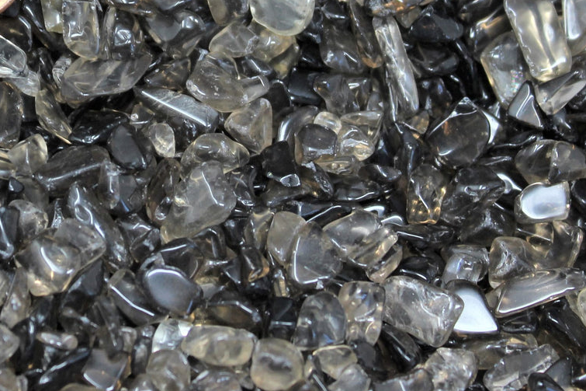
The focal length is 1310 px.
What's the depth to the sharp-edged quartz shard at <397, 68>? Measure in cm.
It's roughly 16.4cm from the lens.
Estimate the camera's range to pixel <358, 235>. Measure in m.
Maybe 0.155m.
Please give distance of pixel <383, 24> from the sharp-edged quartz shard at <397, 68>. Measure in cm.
Estimated: 0.6cm.
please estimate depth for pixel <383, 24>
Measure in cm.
It's 16.6cm away.
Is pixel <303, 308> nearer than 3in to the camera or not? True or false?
False.
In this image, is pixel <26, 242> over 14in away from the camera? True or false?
False.
